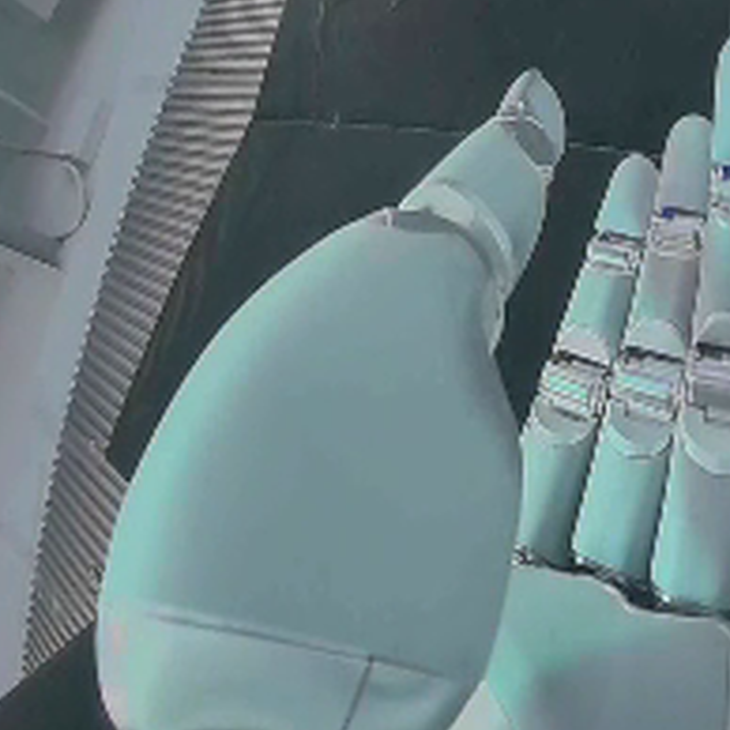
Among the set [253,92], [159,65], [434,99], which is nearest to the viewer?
[434,99]

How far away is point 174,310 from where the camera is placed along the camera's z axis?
1144mm

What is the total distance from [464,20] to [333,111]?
32.0 centimetres

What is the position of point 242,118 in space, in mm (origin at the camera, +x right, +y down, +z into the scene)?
(-332, -501, 1263)

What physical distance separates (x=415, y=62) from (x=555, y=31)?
0.282 m

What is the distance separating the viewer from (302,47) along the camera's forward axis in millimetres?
1125

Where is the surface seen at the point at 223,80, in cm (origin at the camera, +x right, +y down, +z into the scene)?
(-42.3, -63.0, 135.4)

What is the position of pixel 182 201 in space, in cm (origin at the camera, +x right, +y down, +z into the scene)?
(-51.6, -34.8, 136.6)

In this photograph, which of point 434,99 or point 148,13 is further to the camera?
point 148,13

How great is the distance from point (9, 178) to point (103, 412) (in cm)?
99.8

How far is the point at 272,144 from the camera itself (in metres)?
1.120

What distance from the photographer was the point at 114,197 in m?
1.594

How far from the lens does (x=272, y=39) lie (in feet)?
4.084

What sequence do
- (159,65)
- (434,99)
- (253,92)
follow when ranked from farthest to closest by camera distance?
1. (159,65)
2. (253,92)
3. (434,99)

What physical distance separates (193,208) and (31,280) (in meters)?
0.803

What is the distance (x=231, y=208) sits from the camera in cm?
114.1

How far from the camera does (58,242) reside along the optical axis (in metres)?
1.689

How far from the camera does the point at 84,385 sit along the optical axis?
1513mm

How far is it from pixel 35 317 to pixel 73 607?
80.2 cm

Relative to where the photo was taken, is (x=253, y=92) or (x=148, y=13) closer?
(x=253, y=92)

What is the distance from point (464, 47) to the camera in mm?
843

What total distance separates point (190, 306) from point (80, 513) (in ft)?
2.205
